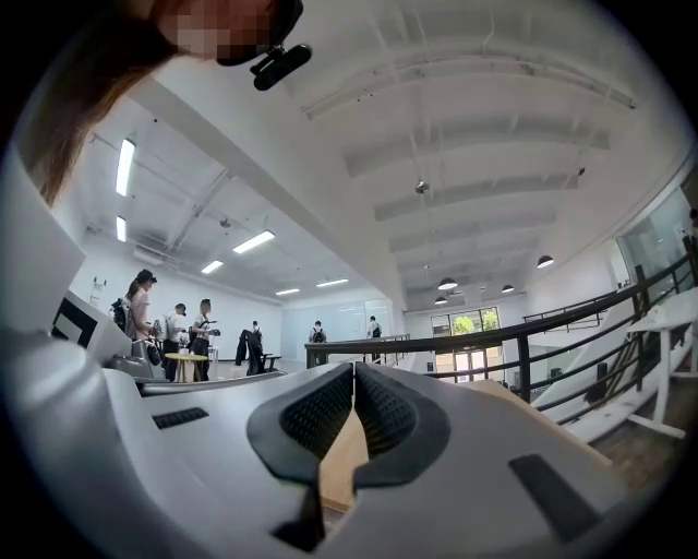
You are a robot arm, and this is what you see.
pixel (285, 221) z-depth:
12 feet
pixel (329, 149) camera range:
7 feet
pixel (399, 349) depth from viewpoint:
3 feet
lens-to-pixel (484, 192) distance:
9 feet
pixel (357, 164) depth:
8 feet
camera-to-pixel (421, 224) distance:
14 feet
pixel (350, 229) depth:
8 feet
